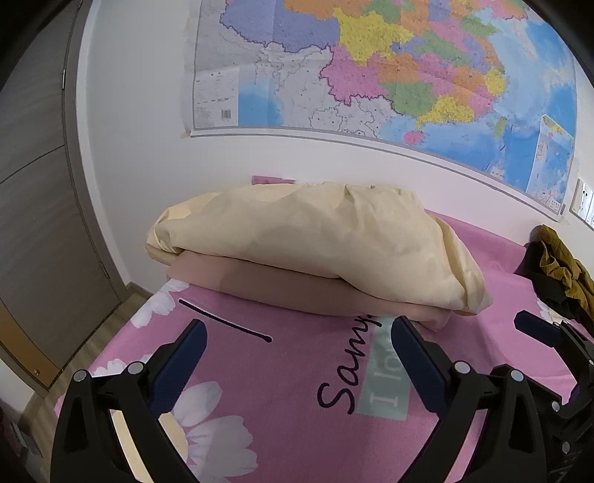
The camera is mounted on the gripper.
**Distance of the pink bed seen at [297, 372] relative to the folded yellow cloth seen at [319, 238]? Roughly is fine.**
About 13 cm

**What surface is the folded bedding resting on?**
It is resting on a bed with a pink floral sheet.

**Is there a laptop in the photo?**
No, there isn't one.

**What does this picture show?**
Black gripper fingers are held over a pink bed with folded cream bedding on it, with a colorful map on the white wall behind.

